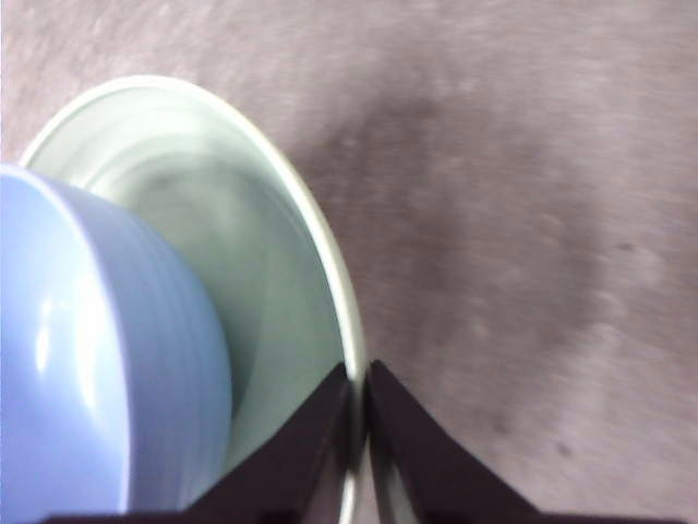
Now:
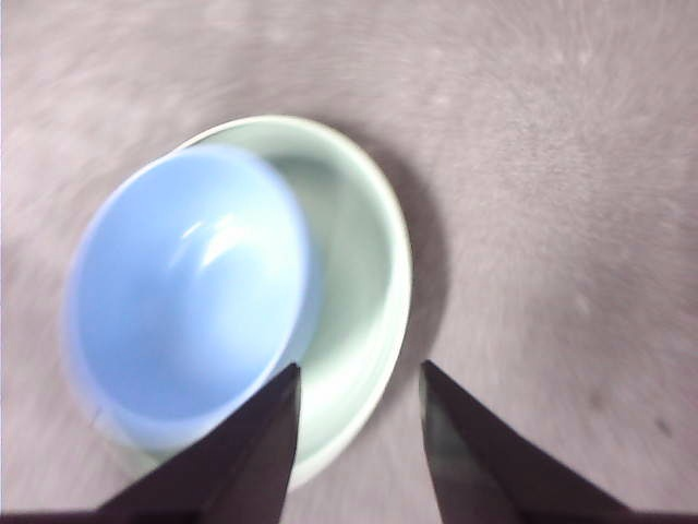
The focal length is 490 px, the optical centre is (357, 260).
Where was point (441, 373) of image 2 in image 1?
on the gripper
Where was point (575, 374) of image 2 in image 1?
[479, 402]
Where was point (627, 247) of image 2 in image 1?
[516, 267]
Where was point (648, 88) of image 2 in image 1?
[524, 105]
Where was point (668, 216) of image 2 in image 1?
[551, 231]
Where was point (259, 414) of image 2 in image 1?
on the gripper
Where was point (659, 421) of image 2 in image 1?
[559, 444]
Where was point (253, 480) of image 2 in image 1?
on the gripper
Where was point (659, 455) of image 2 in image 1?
[562, 480]
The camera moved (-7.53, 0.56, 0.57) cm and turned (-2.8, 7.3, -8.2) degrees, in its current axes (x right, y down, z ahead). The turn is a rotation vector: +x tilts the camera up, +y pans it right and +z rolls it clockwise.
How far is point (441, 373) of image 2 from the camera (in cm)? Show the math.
Same point in image 1: it moves with the camera, so can't triangulate
Depth: about 11.3 cm
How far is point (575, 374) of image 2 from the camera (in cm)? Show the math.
Same point in image 1: (479, 402)
Lens distortion: small
With the camera's turn undone = (479, 402) rotated by (2.8, -7.3, 8.2) degrees = (395, 385)
Shift in x = 395 - 575 = -180 px
Pixels from centre = 395 - 357 = 38 px
Depth = (focal length * move right - pixels from centre * move ahead) / shift = (490 * (-7.53) - 38 * 0.57) / (-180) = (-3689.7 - 21.66) / (-180) = -3711.36 / (-180) = 20.6 cm
